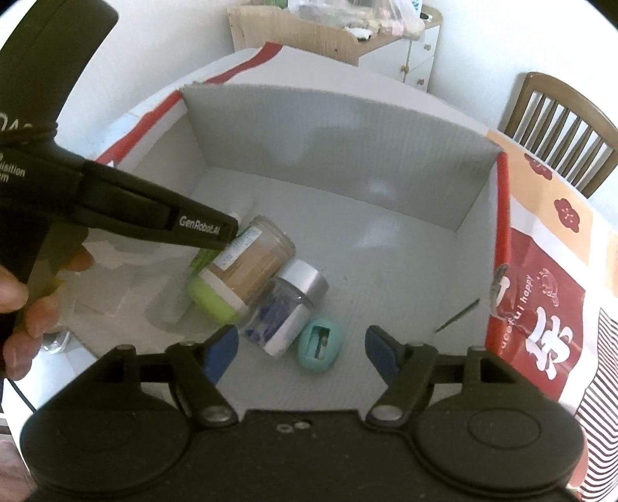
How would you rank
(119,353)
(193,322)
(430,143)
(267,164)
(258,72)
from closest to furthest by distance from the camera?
1. (119,353)
2. (430,143)
3. (193,322)
4. (267,164)
5. (258,72)

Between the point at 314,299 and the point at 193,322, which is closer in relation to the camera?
the point at 314,299

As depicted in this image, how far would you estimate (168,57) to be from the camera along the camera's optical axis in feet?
1.48

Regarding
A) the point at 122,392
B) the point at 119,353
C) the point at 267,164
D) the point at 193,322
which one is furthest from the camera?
the point at 267,164

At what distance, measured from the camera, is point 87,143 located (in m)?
0.39

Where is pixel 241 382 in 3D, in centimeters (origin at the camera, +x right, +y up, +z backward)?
(-4.5, -8.9, -19.9)

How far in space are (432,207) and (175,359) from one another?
0.746ft

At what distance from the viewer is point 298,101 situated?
7.69 inches

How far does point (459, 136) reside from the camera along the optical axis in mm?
161

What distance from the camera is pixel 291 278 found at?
0.645 ft

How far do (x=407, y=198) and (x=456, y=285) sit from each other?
0.09 metres

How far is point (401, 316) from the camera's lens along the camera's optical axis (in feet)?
0.71

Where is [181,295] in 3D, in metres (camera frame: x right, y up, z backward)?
(-0.105, -0.028, -0.233)

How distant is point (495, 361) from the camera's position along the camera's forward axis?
0.07m

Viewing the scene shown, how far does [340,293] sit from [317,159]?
0.12 metres

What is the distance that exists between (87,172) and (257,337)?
146mm

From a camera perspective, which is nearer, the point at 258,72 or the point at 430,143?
the point at 430,143

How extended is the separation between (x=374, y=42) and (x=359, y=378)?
592 millimetres

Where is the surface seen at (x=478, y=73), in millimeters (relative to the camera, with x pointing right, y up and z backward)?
(600, 647, -686)

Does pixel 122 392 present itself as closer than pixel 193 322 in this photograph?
Yes

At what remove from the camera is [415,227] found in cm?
24.8

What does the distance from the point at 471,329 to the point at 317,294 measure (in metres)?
0.11

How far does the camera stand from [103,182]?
0.243 feet
